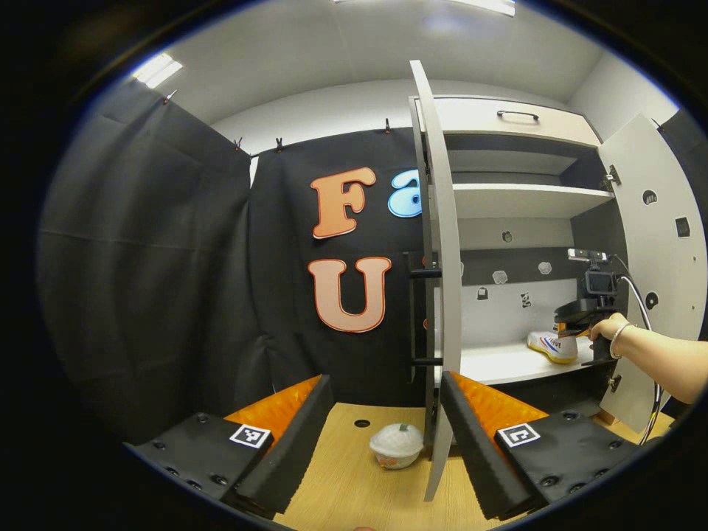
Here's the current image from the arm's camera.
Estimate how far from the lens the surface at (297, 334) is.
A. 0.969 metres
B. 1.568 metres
A.
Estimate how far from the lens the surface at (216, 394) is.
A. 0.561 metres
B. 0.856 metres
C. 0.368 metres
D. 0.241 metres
A.
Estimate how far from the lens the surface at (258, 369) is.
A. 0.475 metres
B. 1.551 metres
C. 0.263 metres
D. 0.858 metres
D.
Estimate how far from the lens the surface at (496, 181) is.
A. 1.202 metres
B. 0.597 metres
B.
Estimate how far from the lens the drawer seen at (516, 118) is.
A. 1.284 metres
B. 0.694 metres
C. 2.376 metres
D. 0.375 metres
D.
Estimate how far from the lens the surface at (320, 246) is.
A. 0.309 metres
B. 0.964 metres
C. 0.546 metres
B.
